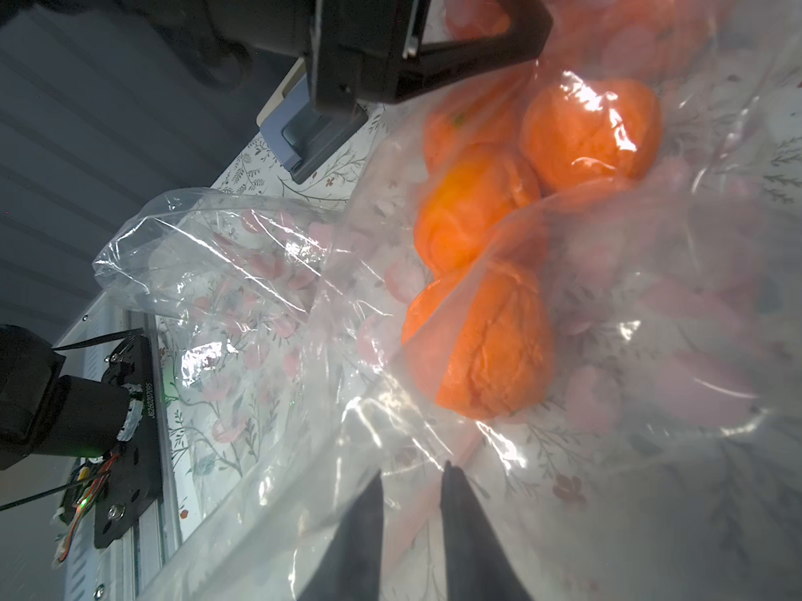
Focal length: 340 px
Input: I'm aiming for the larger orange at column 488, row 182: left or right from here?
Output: It's right for the larger orange at column 488, row 182.
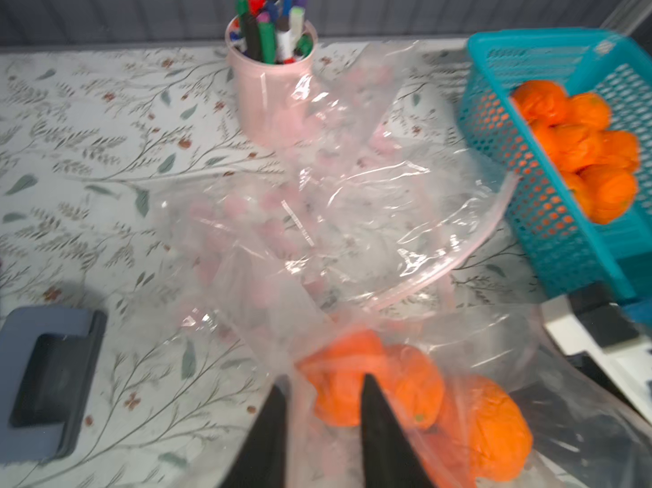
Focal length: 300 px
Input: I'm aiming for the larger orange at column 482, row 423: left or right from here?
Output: It's right for the larger orange at column 482, row 423.
